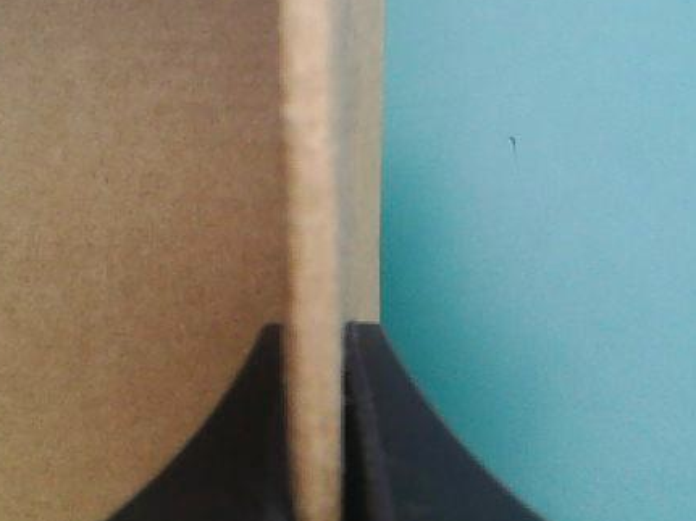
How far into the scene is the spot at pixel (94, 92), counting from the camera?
It's 0.17m away.

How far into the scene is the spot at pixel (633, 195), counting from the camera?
It's 0.32m away.

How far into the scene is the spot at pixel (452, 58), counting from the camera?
It's 0.34m away.

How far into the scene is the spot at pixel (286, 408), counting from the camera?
It's 0.09m away.

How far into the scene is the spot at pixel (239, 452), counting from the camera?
It's 0.09m away.

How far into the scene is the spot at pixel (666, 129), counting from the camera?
It's 0.32m away.

